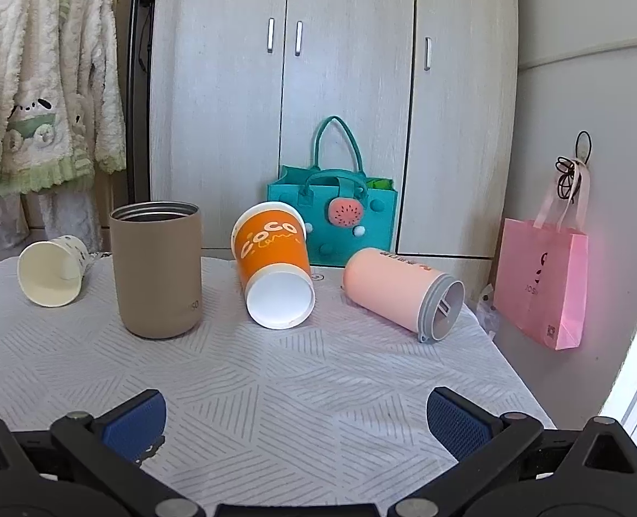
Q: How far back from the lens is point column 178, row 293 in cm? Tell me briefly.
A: Close to 30.7 centimetres.
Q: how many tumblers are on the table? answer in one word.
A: two
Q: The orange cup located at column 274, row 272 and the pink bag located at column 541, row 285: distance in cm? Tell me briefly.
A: About 79.5 centimetres, straight-line.
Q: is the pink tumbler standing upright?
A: no, it's lying on its side.
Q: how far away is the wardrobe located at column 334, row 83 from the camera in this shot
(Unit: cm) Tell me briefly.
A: Looks like 102.6 centimetres.
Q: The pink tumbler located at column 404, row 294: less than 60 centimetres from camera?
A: Yes.
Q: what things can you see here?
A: there are some paper cups, tumblers, a teal bag, a pink bag, a cabinet, a fuzzy garment and a cloth-covered table.
